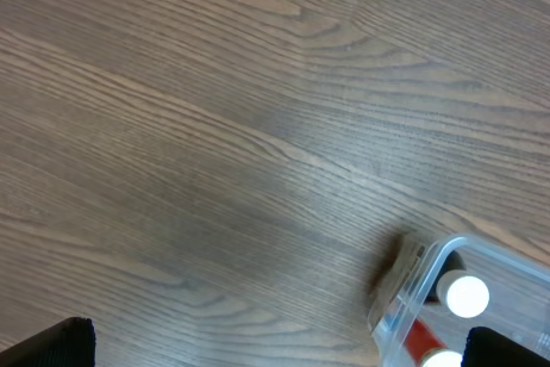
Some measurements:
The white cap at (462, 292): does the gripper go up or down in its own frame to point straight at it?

Down

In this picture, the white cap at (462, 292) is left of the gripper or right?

Right

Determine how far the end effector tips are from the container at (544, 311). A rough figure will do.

40 cm

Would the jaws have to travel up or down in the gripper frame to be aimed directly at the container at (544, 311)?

Down

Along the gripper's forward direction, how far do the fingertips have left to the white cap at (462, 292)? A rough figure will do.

14 cm

